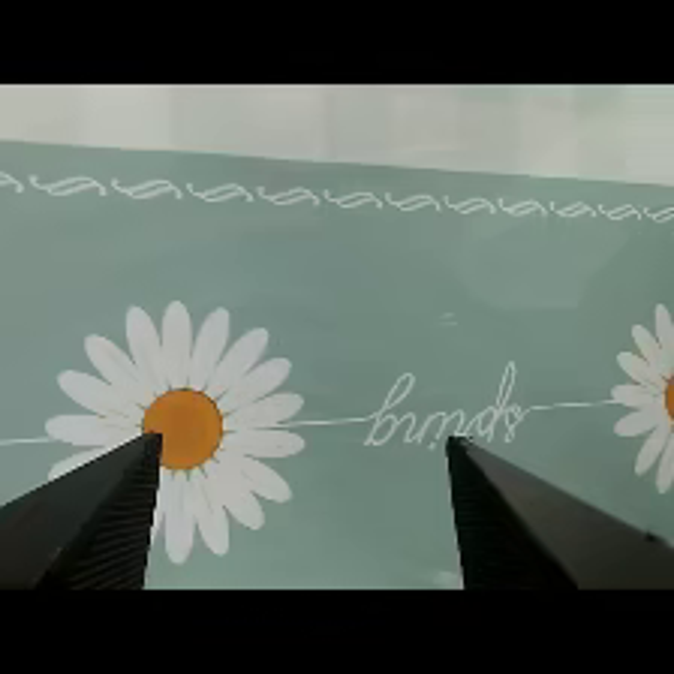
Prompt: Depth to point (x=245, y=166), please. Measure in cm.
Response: 35.3

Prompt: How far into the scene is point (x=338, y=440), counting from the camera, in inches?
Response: 14.3

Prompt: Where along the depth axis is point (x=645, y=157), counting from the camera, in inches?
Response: 17.5

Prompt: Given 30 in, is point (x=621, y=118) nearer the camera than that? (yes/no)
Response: Yes

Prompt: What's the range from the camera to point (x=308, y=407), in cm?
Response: 35.9

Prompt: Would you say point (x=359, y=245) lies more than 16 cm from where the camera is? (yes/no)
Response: Yes

